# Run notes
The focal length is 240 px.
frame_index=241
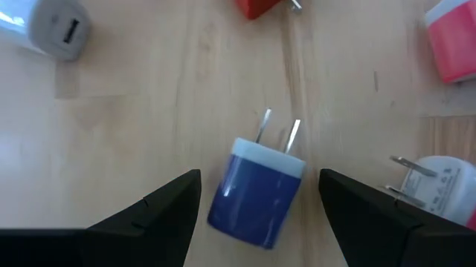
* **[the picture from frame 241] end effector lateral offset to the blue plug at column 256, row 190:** 0.005 meters left
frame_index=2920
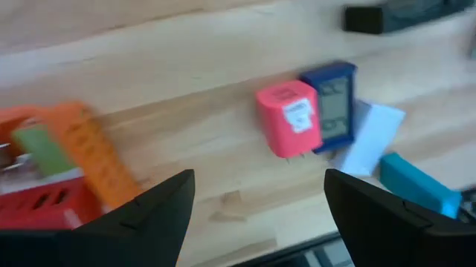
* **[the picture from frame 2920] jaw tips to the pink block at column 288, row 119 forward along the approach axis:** 0.040 meters
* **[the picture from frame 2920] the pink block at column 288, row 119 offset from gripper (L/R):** 0.018 meters right
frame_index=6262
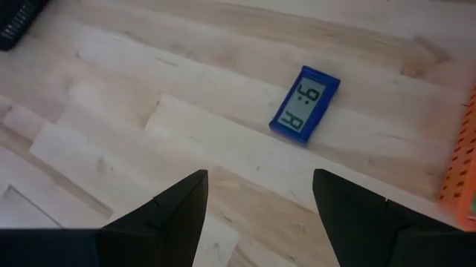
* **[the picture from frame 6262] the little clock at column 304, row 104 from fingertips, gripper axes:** 0.043 meters right, 0.012 meters up, 0.100 meters forward
